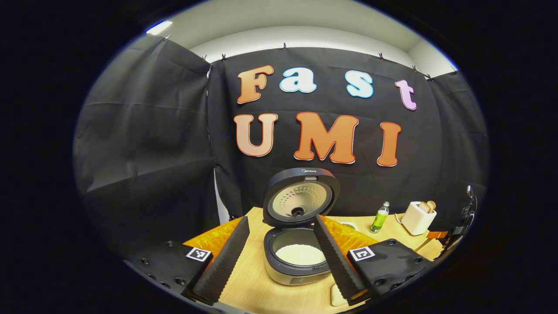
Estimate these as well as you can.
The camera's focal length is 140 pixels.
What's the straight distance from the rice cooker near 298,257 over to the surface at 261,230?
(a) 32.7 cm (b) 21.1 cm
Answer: (a) 32.7 cm
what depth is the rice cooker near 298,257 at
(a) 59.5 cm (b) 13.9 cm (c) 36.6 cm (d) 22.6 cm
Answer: (c) 36.6 cm
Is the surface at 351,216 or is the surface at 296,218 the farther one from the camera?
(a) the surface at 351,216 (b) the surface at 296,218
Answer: (a) the surface at 351,216
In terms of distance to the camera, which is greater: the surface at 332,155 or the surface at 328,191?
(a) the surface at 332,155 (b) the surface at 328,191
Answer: (a) the surface at 332,155
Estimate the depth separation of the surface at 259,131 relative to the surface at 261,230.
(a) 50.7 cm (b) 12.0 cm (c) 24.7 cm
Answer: (c) 24.7 cm
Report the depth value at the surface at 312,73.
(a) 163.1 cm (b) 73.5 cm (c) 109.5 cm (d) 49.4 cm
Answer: (b) 73.5 cm
